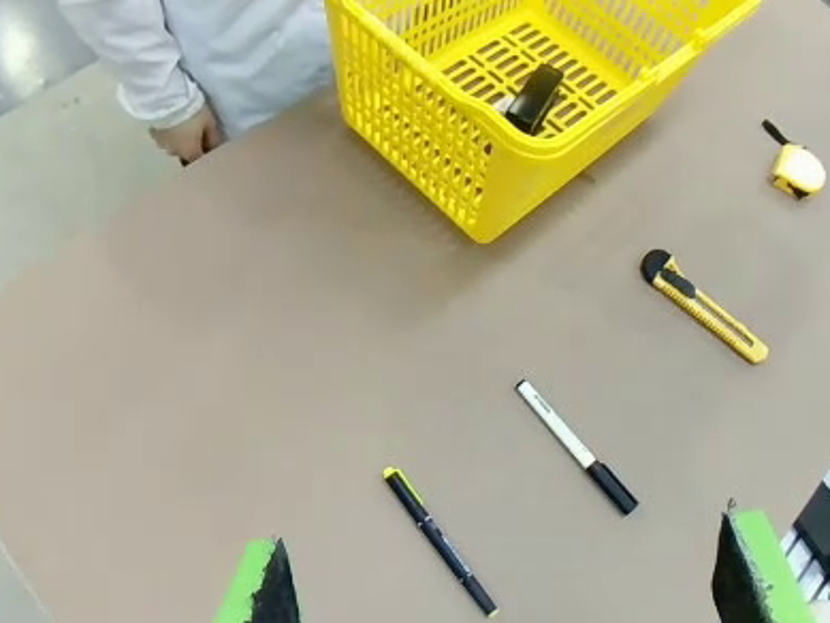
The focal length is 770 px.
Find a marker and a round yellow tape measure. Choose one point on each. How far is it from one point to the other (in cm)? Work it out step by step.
Marker: at (589, 464), depth ≈ 59.5 cm
Round yellow tape measure: at (799, 171), depth ≈ 76.6 cm
Offset in the image plane ≈ 37.8 cm
Depth offset = 76.6 − 59.5 = 17.1 cm
Total distance = √(offset in the image plane² + depth offset²) = √(37.8² + 17.1²) = 41.5 cm
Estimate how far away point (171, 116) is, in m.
0.848
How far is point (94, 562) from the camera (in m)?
0.499
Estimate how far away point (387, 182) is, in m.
0.689
